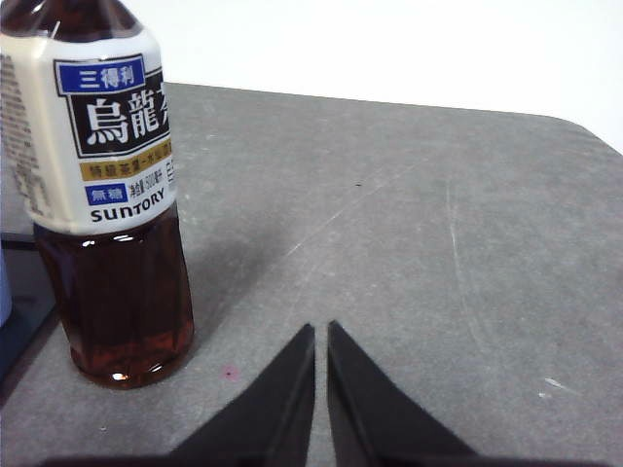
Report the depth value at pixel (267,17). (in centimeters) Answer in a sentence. The camera is separated from pixel (267,17) by 62.8 cm.
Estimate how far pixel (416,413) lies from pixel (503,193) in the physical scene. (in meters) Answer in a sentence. The actual distance between pixel (503,193) and pixel (416,413) is close to 0.434 m.
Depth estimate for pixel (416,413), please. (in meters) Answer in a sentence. Relative to the camera, pixel (416,413) sits at a depth of 0.077 m.
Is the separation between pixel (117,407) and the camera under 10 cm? No.
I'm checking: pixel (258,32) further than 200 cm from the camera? No.
